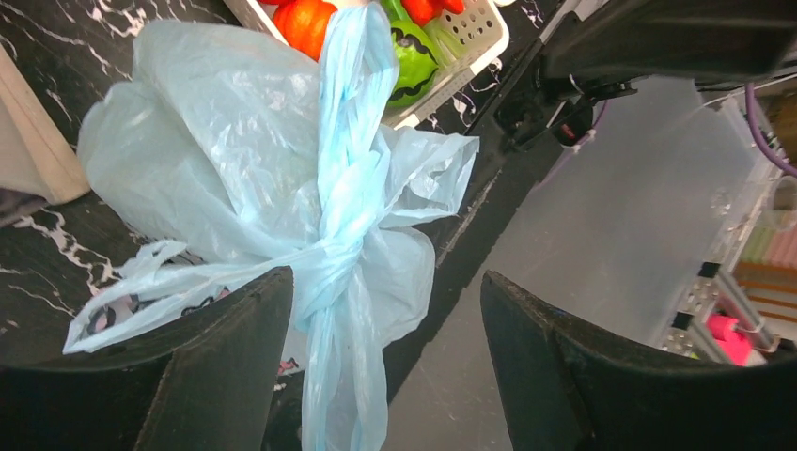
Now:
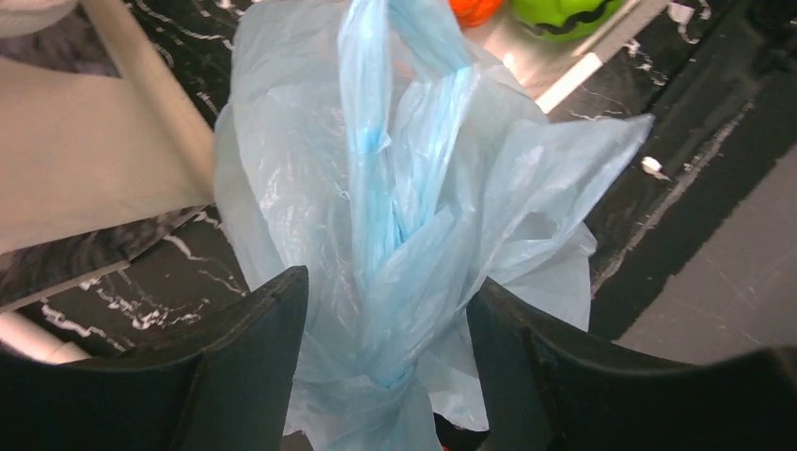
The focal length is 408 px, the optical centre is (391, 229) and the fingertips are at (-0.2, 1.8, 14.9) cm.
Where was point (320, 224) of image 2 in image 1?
[263, 169]
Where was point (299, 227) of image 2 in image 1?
[248, 169]
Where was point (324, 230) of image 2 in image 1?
[267, 173]
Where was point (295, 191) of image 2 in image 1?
[244, 143]
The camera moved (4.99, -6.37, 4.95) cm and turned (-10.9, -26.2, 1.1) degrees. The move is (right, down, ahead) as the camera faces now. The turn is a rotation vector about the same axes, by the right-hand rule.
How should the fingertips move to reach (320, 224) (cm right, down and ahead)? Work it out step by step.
In image 1: (263, 169)
Lens distortion: small
With the camera's turn undone = (263, 169) rotated by (10.9, 26.2, -1.1) degrees = (451, 90)
Parallax in y = 90 − 224 = -134 px
Pixels from centre = 90 − 229 = -139 px
Depth = (focal length × move down − pixels from centre × move ahead) / parallax = (408 × (-6.37) − (-139) × 4.95) / (-134) = (-2598.96 − (-688.05)) / (-134) = -1910.91 / (-134) = 14.3 cm
Right of the camera = (x − centre x) × depth / focal length = (320 − 391) × 14.3 / 408 = -2.5 cm
Down from the camera = (y − centre y) × depth / focal length = (224 − 229) × 14.3 / 408 = -0.2 cm
From the fingertips = (right, down, depth) − fingertips = (-2.5, -0.2, 14.3) − (-0.2, 1.8, 14.9) = (-2.3, -2.0, -0.6) cm
Would closing now pinch that exact spot? maybe
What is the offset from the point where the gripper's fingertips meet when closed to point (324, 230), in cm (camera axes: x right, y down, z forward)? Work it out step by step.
In image 1: (267, 173)
Lens distortion: small
With the camera's turn undone = (267, 173) rotated by (10.9, 26.2, -1.1) degrees = (455, 93)
Parallax in y = 93 − 230 = -137 px
Pixels from centre = 93 − 229 = -136 px
Depth = (focal length × move down − pixels from centre × move ahead) / parallax = (408 × (-6.37) − (-136) × 4.95) / (-137) = (-2598.96 − (-673.2)) / (-137) = -1925.76 / (-137) = 14.1 cm
Right of the camera = (x − centre x) × depth / focal length = (324 − 391) × 14.1 / 408 = -2.3 cm
Down from the camera = (y − centre y) × depth / focal length = (230 − 229) × 14.1 / 408 = 0.0 cm
From the fingertips = (right, down, depth) − fingertips = (-2.3, 0.0, 14.1) − (-0.2, 1.8, 14.9) = (-2.1, -1.8, -0.8) cm
Would closing now pinch that exact spot? maybe
